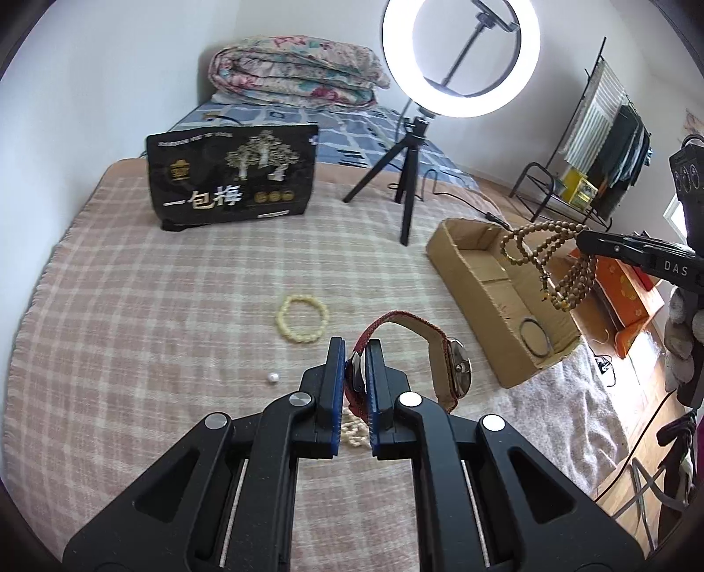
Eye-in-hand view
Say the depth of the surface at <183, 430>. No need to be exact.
18 cm.
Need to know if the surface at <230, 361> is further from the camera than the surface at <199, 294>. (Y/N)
N
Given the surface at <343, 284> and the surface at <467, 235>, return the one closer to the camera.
Going with the surface at <343, 284>.
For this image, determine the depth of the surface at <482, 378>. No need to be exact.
About 29 cm from the camera.
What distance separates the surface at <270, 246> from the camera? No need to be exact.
Roughly 36 cm from the viewpoint.
